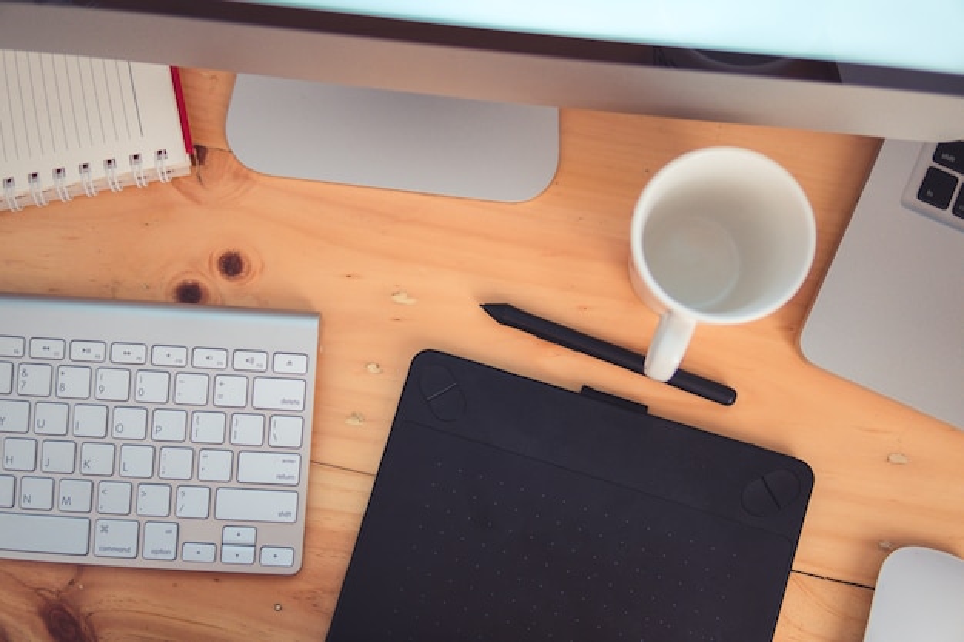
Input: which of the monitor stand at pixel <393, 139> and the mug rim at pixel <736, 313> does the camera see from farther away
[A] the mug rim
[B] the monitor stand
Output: [B]
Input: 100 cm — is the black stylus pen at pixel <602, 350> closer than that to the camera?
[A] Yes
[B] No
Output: [A]
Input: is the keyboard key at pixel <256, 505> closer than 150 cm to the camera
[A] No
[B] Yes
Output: [B]
